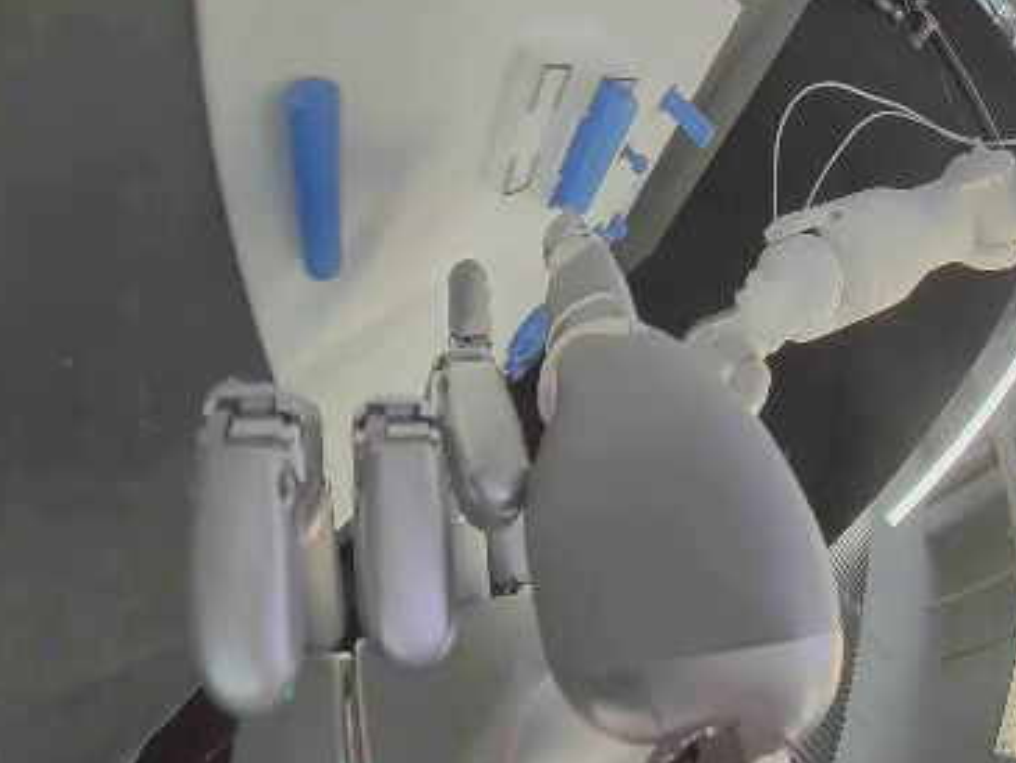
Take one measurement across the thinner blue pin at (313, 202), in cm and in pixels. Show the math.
True span ≈ 4.9 cm
Edge pixels: (311, 79), (315, 279)
Span in pixels = √((315 − 311)² + (279 − 79)²) = 200 px
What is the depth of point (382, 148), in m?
0.112
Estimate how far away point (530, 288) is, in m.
0.328
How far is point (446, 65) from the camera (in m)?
0.108
